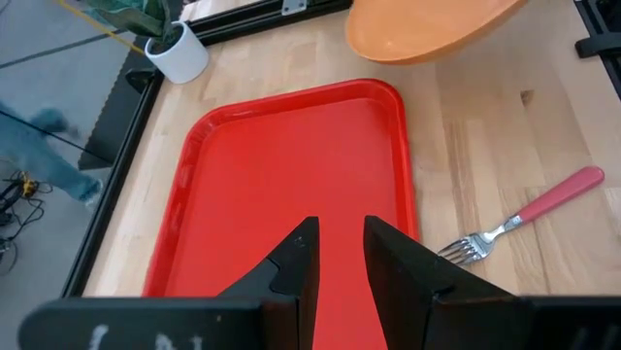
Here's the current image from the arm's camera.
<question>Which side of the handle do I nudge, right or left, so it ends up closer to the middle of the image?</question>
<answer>Right.</answer>
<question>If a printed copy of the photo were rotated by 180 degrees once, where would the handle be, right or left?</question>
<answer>Left.</answer>
